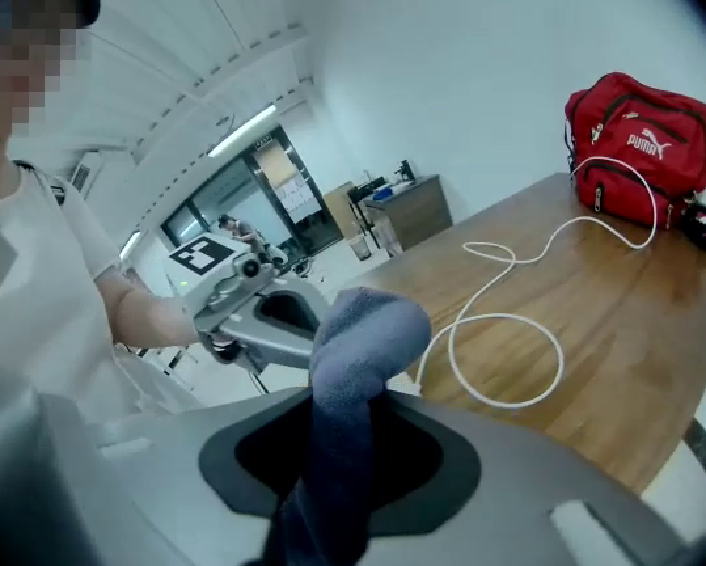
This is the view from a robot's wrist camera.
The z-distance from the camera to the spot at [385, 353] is 0.088 m.
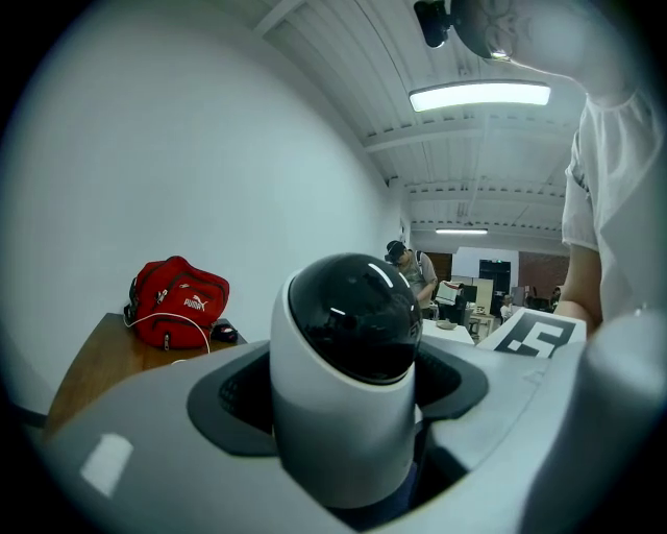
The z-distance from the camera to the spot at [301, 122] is 0.966 m.
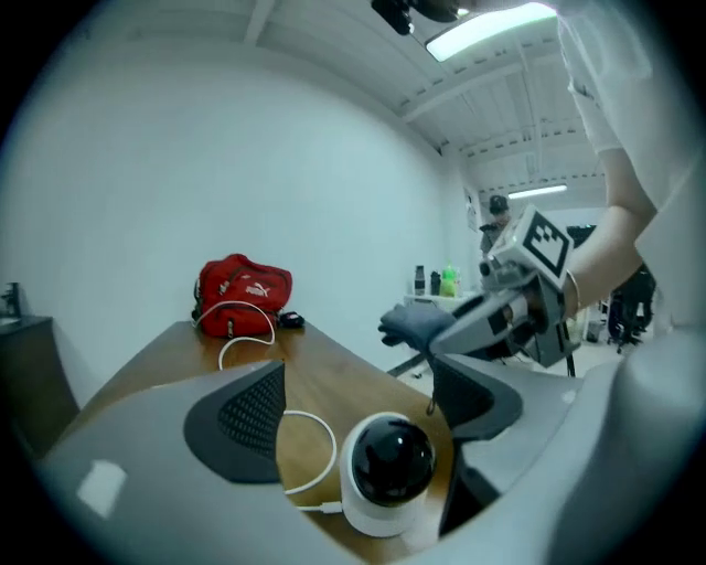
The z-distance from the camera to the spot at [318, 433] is 0.176 m.
